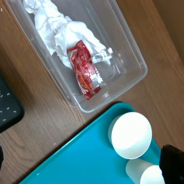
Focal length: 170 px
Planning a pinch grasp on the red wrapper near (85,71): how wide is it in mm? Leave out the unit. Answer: 52
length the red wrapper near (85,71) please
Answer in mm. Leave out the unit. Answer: 126
